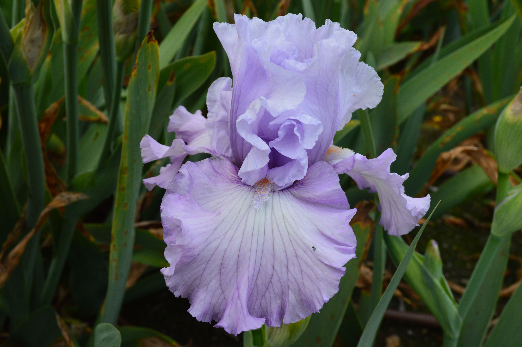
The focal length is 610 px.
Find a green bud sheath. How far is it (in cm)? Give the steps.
Position in the image: (433, 259)
Opposite edges: (430, 239), (437, 279)
Span in pixels = √((437 - 430)² + (279 - 239)²) = 41 px
True span ≈ 2.4 cm
Depth = focal length × true span / span in pixels = 610 × 2.4 / 41 = 35.7 cm
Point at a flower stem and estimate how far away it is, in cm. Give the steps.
Position in the image: (71, 107)
Opposite edges: (71, 43), (72, 178)
Span in pixels = √((72 - 71)² + (178 - 43)²) = 135 px
True span ≈ 9.1 cm
Depth = focal length × true span / span in pixels = 610 × 9.1 / 135 = 41.1 cm
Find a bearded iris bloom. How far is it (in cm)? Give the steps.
Position in the image: (271, 176)
Opposite edges: (232, 332), (310, 22)
Span in pixels = √((310 - 232)² + (332 - 22)²) = 320 px
True span ≈ 15.3 cm
Depth = focal length × true span / span in pixels = 610 × 15.3 / 320 = 29.2 cm
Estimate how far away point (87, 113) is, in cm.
49.8
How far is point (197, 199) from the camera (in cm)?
28.5
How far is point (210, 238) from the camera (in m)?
0.28
